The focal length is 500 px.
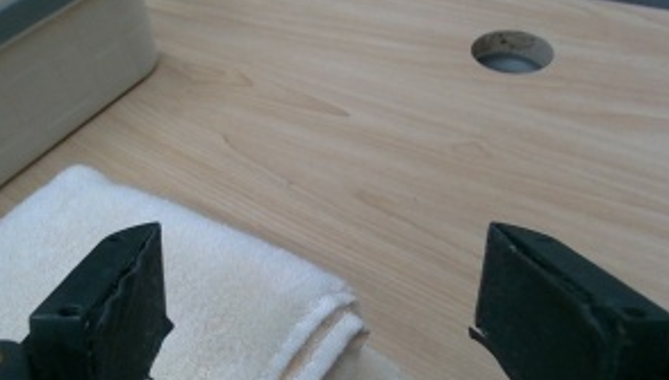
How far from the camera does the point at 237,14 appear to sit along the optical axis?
15.31 inches

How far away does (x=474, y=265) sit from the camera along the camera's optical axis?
0.225 metres

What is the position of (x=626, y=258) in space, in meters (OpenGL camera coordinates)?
(0.125, -0.030, -0.226)

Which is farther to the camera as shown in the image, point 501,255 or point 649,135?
point 649,135

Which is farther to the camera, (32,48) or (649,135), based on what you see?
(649,135)

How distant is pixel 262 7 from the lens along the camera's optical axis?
0.392 metres

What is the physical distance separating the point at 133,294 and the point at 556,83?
0.296 m

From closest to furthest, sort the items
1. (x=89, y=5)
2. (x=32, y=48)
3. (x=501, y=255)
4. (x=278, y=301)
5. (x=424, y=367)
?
(x=501, y=255)
(x=278, y=301)
(x=424, y=367)
(x=32, y=48)
(x=89, y=5)

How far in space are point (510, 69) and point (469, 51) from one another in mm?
30

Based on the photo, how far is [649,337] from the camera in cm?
6.7

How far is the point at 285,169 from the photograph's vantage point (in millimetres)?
270

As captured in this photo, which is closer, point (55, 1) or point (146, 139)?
point (55, 1)

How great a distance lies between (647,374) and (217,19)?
0.378 metres

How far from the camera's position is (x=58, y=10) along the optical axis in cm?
25.2

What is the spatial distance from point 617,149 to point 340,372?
204mm

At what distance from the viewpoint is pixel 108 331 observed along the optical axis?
67 mm

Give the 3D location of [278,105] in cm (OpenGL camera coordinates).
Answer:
(-3.5, 5.2, -30.8)

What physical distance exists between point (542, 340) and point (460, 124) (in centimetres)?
22.1

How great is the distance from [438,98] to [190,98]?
0.509 ft

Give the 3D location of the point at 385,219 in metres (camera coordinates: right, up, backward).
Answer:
(0.024, -0.015, -0.244)

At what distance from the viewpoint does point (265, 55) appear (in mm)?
347

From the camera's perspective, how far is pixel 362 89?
315 mm

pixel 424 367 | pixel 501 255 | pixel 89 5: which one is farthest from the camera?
pixel 89 5
